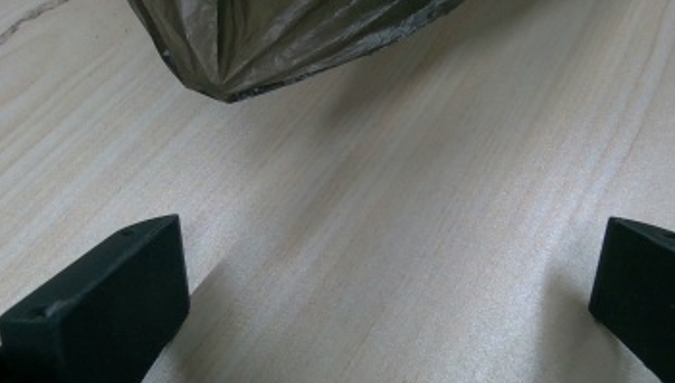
When point (75, 131) and point (368, 266) are compared by distance to the camera, the closer is point (368, 266).
Looking at point (83, 137) and point (489, 312), what sits nearer the lens is point (489, 312).
Looking through the camera, point (33, 76) is about 5.3 inches away.
The camera depth at point (287, 237) is 4.2 inches.
Point (175, 158) has a depth from the camera of 4.6 inches.
